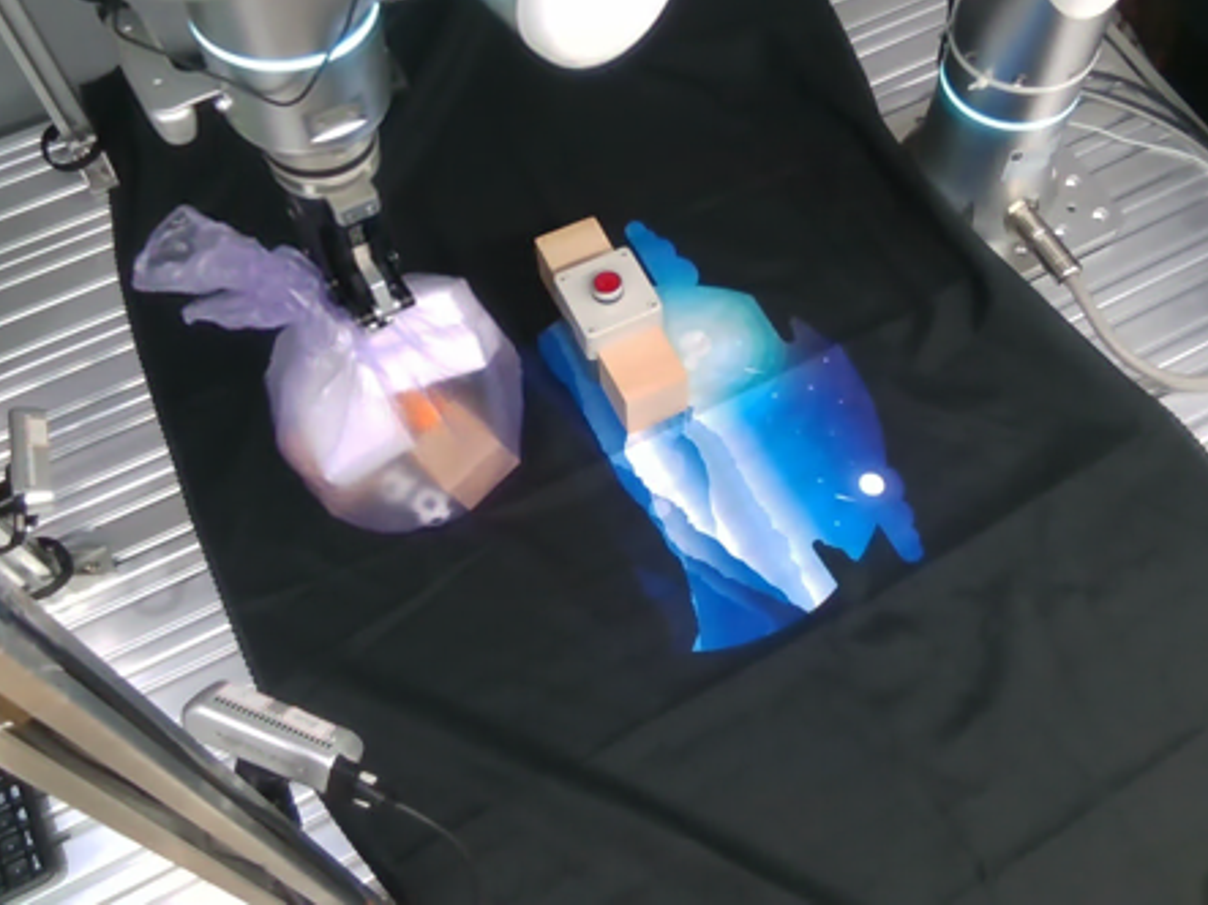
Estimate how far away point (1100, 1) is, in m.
0.97
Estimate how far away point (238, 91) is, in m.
0.68
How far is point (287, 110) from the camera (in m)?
0.69
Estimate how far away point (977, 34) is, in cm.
102.4
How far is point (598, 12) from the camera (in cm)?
61.6
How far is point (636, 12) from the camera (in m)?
0.64
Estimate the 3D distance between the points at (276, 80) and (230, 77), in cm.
2.5
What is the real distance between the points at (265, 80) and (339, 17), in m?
0.06
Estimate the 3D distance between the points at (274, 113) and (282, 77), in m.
0.03
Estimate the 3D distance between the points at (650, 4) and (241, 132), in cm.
25.3
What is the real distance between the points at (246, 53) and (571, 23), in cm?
17.5
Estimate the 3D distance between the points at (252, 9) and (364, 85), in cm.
8.8
